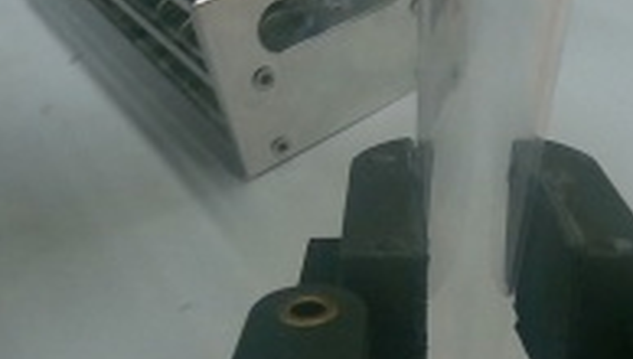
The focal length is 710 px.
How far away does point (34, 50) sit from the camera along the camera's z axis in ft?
1.240

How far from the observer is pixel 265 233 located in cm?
25.4

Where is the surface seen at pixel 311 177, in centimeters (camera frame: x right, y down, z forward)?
(-0.1, 0.0, 27.1)

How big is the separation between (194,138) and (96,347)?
0.329 ft

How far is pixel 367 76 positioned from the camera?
0.280 m

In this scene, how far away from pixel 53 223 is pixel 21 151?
0.053m

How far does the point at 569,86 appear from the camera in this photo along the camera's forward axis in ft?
0.925

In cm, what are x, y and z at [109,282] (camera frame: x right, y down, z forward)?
(-6.9, 3.5, 25.2)

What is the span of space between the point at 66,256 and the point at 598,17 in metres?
0.245

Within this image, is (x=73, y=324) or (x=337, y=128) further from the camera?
(x=337, y=128)

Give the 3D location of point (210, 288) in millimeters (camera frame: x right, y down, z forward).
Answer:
(-34, 36, 240)

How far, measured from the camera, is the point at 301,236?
25.0cm

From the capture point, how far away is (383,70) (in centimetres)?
28.3

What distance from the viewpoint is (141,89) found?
0.335 meters

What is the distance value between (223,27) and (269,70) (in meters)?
0.024

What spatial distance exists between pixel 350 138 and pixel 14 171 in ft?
0.452

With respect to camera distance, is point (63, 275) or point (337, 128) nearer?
point (63, 275)

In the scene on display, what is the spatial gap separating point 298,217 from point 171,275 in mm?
47

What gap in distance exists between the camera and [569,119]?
0.878 ft

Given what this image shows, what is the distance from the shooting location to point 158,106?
32.4 cm
